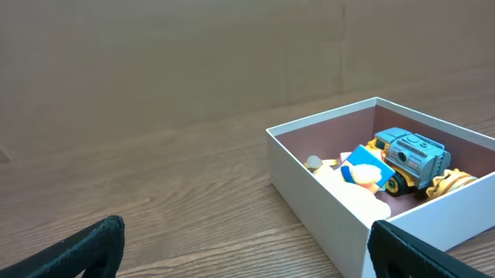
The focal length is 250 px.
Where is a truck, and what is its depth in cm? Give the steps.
Location: (416, 157)
Opposite edges: (397, 127), (425, 188)
Apparent size = sqrt((425 - 397)^2 + (188 - 127)^2) = 67 px
True size: about 8.3 cm
Depth = focal length * true size / apparent size = 250 * 8.3 / 67 = 31.0 cm
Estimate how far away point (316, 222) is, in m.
0.26
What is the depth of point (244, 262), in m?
0.27
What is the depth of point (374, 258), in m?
0.09
